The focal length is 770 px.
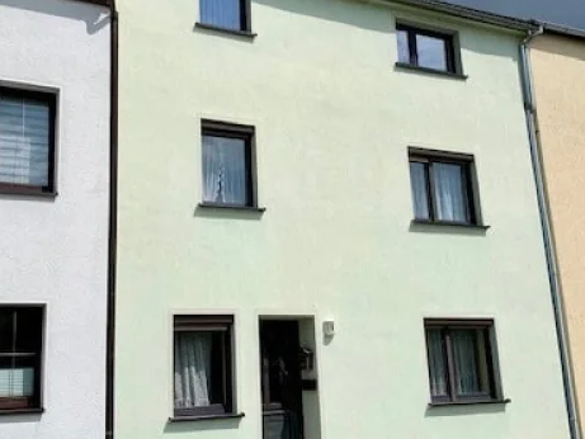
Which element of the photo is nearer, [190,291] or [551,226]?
[190,291]

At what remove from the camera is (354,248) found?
13.6 meters

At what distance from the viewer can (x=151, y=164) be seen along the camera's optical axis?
1205 cm

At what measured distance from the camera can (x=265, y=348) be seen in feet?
42.6

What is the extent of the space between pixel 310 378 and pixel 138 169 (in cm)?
446

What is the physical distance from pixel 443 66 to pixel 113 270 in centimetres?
858

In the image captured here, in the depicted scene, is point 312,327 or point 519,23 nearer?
point 312,327

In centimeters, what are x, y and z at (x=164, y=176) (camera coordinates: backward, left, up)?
(-1212, 204, 68)

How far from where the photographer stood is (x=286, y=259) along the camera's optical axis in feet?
42.3

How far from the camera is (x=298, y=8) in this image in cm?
1434

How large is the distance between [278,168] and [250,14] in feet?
9.63

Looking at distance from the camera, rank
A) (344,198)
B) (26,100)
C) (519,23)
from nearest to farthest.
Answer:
1. (26,100)
2. (344,198)
3. (519,23)

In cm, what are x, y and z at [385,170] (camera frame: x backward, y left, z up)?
(-1437, -174, 92)

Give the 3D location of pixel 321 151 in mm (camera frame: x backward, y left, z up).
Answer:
(-13750, -523, 1225)

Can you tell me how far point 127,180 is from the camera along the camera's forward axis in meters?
11.8

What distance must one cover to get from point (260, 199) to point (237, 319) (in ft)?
6.73

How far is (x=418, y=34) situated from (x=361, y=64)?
6.57 feet

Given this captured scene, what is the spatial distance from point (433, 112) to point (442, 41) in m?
1.96

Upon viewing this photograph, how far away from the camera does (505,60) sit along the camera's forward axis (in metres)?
16.7

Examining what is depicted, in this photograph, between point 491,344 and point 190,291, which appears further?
point 491,344

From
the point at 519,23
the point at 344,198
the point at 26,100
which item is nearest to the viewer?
the point at 26,100

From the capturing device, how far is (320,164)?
13665 millimetres

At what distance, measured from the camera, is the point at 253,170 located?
43.0 ft
